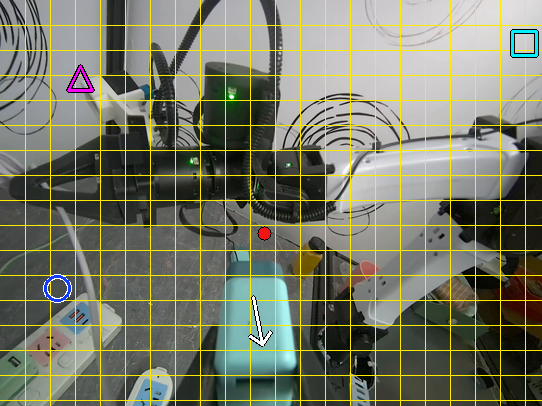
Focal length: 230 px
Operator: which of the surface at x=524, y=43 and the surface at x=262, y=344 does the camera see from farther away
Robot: surface at x=524, y=43
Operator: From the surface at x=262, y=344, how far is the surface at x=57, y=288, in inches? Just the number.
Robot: 18.0
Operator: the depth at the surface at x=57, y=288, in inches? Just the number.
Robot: 13.7
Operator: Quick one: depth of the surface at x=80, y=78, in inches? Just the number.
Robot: 21.2
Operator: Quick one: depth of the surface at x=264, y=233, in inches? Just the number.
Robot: 26.3
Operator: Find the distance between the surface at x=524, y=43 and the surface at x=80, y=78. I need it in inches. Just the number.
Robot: 37.2
